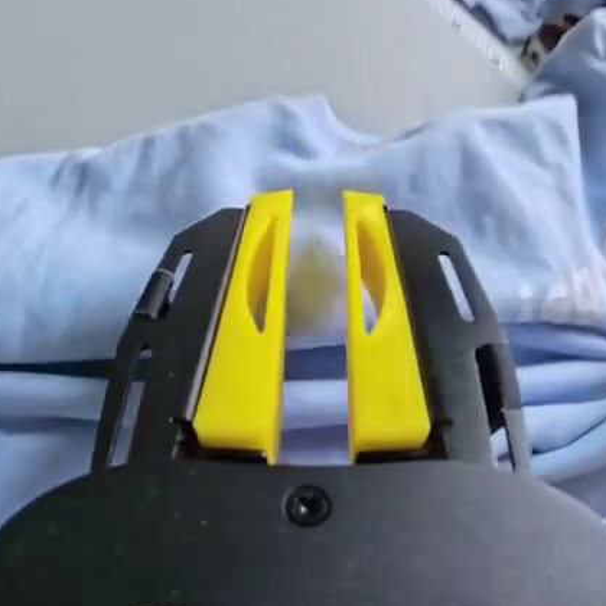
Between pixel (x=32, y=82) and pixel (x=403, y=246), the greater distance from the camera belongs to pixel (x=32, y=82).
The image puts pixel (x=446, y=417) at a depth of seventy millimetres.
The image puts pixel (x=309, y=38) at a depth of three hundred seven millimetres.
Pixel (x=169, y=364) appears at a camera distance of seventy-nine millimetres.
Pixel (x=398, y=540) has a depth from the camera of fifty-one millimetres.
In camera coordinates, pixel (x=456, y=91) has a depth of three hundred nineteen millimetres.
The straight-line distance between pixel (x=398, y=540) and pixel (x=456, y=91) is three hundred seventy-two millimetres.
